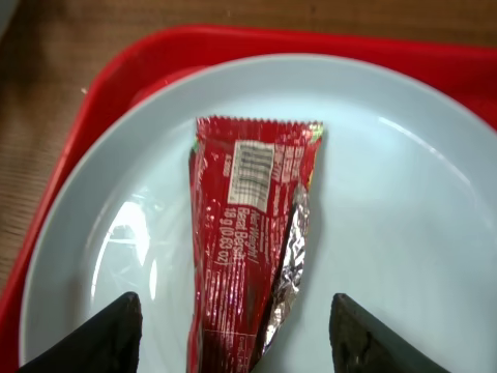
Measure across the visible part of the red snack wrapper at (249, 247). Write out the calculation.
Actual size ≈ 4.3 cm
Edges: (193, 244), (303, 250)
Size in pixels = √((303 − 193)² + (250 − 244)²) = 110 px
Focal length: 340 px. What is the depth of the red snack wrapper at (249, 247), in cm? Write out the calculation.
Distance from the camera = focal length × actual size ÷ size in pixels = 340 × 4.3 ÷ 110 = 13.3 cm
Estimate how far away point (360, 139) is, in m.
0.149
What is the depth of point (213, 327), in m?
0.122
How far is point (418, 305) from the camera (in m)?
0.128
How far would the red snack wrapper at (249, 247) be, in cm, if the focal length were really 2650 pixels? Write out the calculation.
Distance from the camera = focal length × actual size ÷ size in pixels = 2650 × 4.3 ÷ 110 = 103.6 cm
